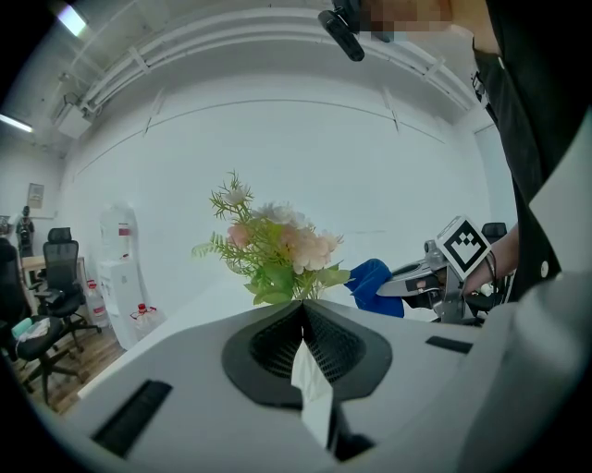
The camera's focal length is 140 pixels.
**Question:** State how much farther from the camera the spot at x=200, y=169 is than the spot at x=268, y=283. Answer in m. Roughly is fine.
**Answer:** 0.73 metres.

**Question:** Say the depth of the spot at x=169, y=214. Answer in m. Roughly is fine.
**Answer:** 0.88 metres.

**Question:** The spot at x=426, y=215 and the spot at x=277, y=194: distance? Answer in m. Roughly is fine.
**Answer:** 1.26 metres.

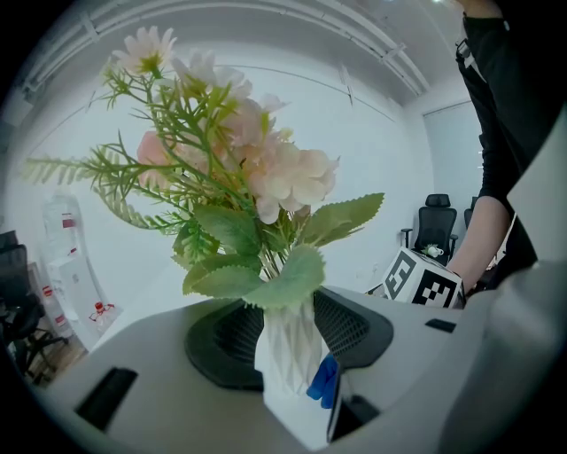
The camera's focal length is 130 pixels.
**Question:** Say the depth of the spot at x=320, y=137. Answer in m. Roughly is fine.
**Answer:** 0.86 metres.

**Question:** The spot at x=329, y=120 and the spot at x=335, y=135: distance? Answer in m. Roughly is fine.
**Answer:** 0.15 metres.

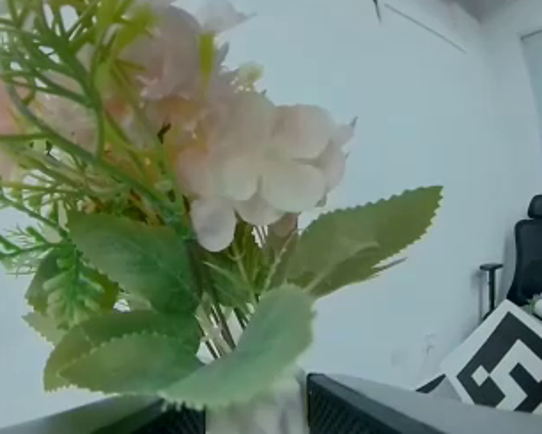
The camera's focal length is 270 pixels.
**Question:** Say the depth of the spot at x=363, y=96. Answer in m. Roughly is fine.
**Answer:** 1.07 metres.

**Question:** The spot at x=420, y=277 and the spot at x=404, y=80: distance? Answer in m. Roughly is fine.
**Answer:** 0.91 metres.

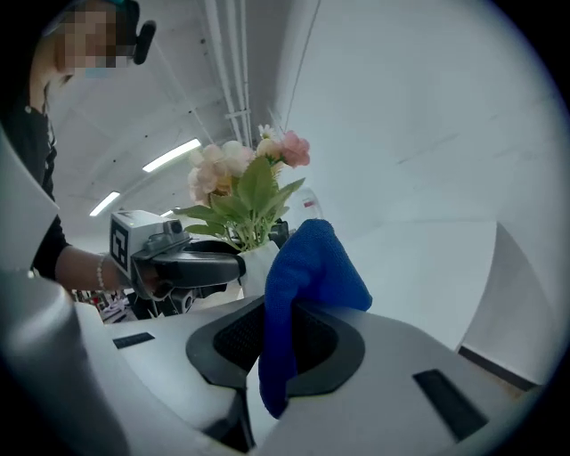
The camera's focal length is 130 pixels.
**Question:** Say the depth of the spot at x=342, y=279. Answer in m. Roughly is fine.
**Answer:** 0.09 metres.

**Question:** The spot at x=342, y=279 and the spot at x=397, y=164: distance? Answer in m. Roughly is fine.
**Answer:** 0.80 metres.

